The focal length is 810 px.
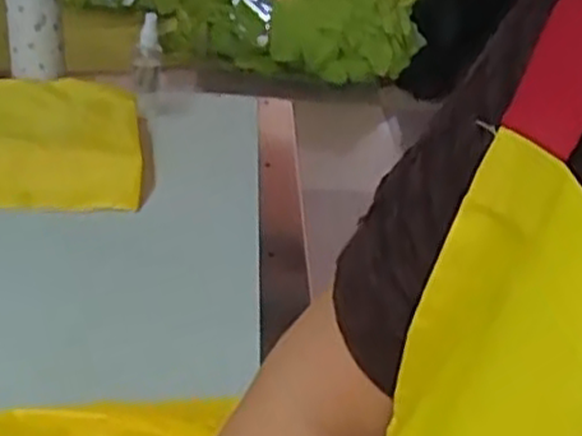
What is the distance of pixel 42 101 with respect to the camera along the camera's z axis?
98.8 centimetres

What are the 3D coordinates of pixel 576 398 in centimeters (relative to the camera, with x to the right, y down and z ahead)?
(6.9, 4.4, 20.2)

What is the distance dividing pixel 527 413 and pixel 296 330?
0.183 m

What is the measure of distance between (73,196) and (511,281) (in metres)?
0.695

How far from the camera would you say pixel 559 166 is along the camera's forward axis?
0.761 feet

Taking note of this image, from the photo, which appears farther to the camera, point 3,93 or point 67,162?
point 3,93

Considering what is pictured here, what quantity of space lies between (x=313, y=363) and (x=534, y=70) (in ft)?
0.576

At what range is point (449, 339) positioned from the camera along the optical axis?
28.3 centimetres

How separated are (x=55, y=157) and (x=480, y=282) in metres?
0.695

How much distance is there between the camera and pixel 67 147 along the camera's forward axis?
897 mm

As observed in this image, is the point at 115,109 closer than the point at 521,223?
No

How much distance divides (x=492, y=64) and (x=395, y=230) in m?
0.070

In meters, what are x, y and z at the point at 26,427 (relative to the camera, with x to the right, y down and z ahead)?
(-0.155, 0.123, 0.464)

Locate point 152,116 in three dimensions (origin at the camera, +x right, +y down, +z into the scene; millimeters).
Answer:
(-190, -139, 1101)

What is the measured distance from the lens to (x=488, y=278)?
0.849 feet

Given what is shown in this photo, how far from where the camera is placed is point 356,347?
1.073 ft

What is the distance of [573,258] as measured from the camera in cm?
21.7

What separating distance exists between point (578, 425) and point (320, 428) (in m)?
0.177

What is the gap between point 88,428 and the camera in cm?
47.8

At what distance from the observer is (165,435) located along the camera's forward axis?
0.489 m

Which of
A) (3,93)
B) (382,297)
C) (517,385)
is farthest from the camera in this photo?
(3,93)

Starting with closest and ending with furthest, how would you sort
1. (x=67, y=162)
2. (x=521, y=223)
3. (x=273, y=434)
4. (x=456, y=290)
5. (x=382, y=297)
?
(x=521, y=223)
(x=456, y=290)
(x=382, y=297)
(x=273, y=434)
(x=67, y=162)

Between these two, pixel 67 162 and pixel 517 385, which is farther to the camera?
pixel 67 162
